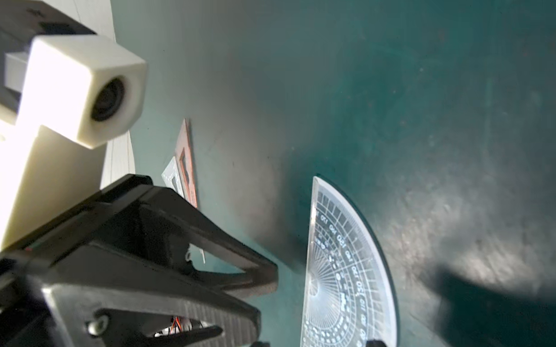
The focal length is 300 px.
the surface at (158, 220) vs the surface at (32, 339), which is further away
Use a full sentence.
Between the surface at (32, 339) and the surface at (158, 220), the one that lies farther from the camera is the surface at (158, 220).
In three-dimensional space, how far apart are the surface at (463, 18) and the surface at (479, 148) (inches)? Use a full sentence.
The real-world distance between the surface at (463, 18) and the surface at (479, 148) is approximately 1.3 inches.
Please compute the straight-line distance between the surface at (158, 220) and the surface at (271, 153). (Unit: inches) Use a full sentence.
The actual distance between the surface at (158, 220) and the surface at (271, 153) is close to 2.7 inches.
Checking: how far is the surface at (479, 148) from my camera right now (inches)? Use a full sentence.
In camera coordinates, the surface at (479, 148) has a depth of 3.2 inches.
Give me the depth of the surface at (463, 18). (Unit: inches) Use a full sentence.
The distance between the lens and the surface at (463, 18) is 3.2 inches.
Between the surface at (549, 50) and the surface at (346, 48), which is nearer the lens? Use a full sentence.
The nearer to the camera, of the surface at (346, 48) and the surface at (549, 50), is the surface at (549, 50).
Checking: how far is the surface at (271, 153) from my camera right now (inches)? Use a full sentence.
Seen from the camera, the surface at (271, 153) lies at a depth of 6.9 inches.
